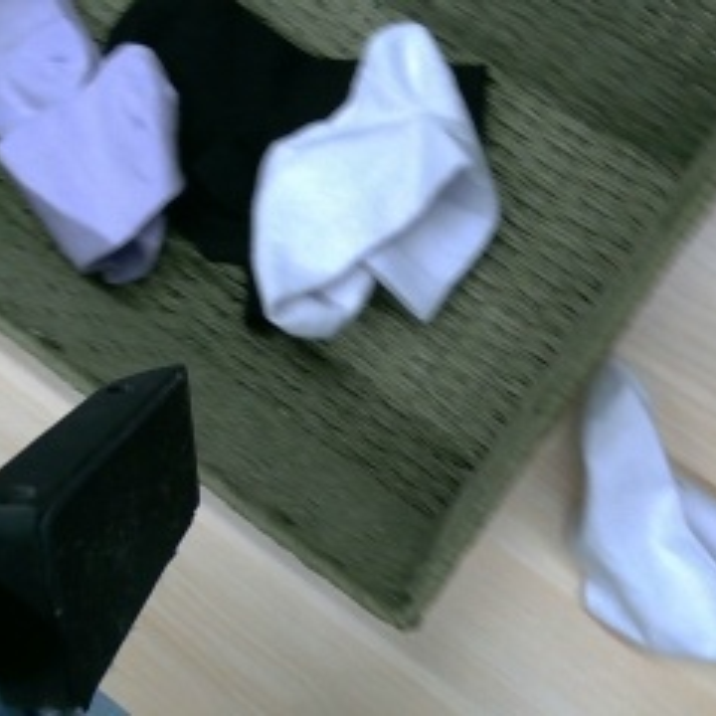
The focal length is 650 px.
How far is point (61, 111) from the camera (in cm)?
32.1
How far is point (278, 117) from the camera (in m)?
0.319
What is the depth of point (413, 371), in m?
0.324
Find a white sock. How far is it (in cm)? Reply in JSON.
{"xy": [374, 192], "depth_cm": 28.9}
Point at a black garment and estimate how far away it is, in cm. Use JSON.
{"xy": [258, 88], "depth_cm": 31.7}
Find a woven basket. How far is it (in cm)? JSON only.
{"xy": [371, 428], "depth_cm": 32.6}
